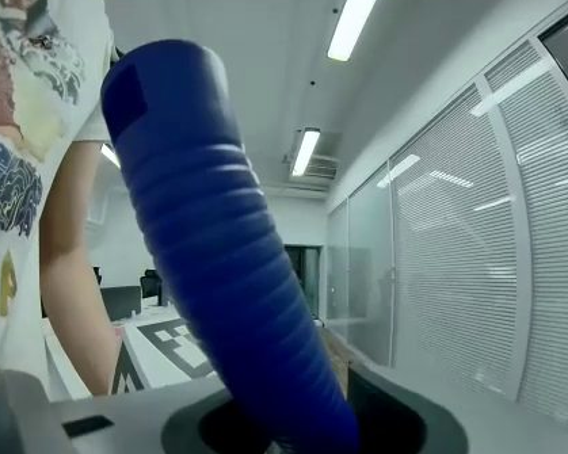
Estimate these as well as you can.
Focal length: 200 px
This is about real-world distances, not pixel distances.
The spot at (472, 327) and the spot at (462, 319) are 0.1m apart.
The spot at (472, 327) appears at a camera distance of 0.9m.
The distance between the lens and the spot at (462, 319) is 1.0m.
